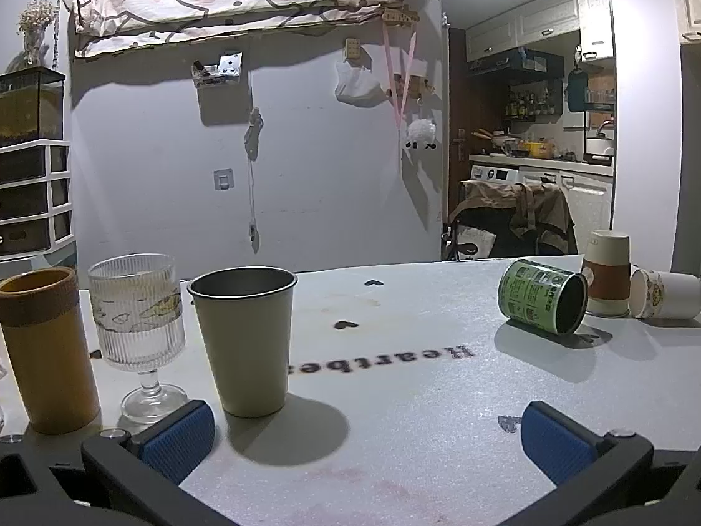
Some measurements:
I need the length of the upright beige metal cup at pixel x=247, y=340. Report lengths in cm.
Roughly 12 centimeters

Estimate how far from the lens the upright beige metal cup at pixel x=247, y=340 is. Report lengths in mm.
Roughly 325 millimeters

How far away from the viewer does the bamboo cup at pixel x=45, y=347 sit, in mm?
Roughly 285 millimeters

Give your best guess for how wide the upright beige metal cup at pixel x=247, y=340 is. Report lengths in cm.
Roughly 7 centimeters

